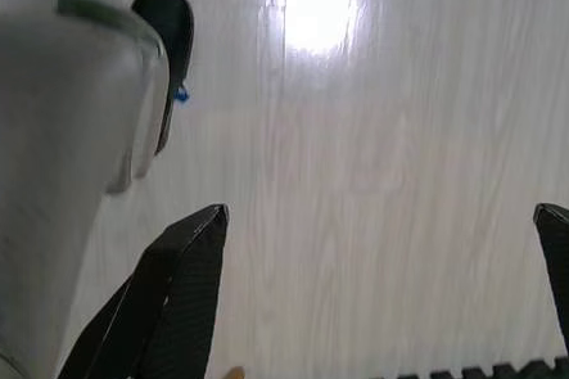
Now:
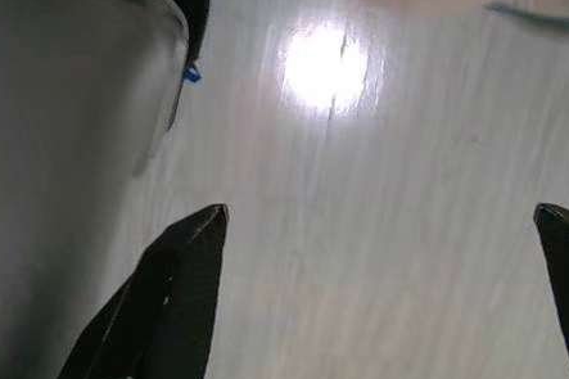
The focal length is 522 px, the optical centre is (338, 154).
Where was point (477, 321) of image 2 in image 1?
[482, 145]
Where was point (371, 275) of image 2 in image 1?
[361, 94]
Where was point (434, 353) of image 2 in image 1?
[439, 185]
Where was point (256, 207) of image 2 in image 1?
[226, 17]
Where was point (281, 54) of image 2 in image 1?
out of view
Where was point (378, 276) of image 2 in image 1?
[368, 96]
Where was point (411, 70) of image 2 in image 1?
out of view
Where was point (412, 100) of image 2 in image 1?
out of view
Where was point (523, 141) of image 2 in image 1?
out of view
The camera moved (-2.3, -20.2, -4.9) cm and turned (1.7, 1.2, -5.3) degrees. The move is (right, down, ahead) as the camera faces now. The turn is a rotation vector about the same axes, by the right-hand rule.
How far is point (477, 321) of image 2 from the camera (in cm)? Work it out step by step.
In image 1: (482, 145)
Lens distortion: small
Without the rotation = (482, 145) rotated by (-1.7, -1.2, 5.3) degrees = (470, 173)
Disparity in y = 173 − 321 = -148 px
Pixels from centre = 173 − 154 = 19 px
Depth = (focal length × move down − pixels from centre × move ahead) / disparity = (522 × (-20.2) − 19 × (-4.9)) / (-148) = (-10544.4 − (-93.1)) / (-148) = -10451.3 / (-148) = 70.6 cm
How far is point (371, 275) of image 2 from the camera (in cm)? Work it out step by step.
In image 1: (361, 94)
Lens distortion: small
Without the rotation = (361, 94) rotated by (-1.7, -1.2, 5.3) degrees = (355, 112)
Disparity in y = 112 − 275 = -163 px
Pixels from centre = 112 − 154 = -42 px
Depth = (focal length × move down − pixels from centre × move ahead) / disparity = (522 × (-20.2) − (-42) × (-4.9)) / (-163) = (-10544.4 − 205.8) / (-163) = -10750.2 / (-163) = 66.0 cm
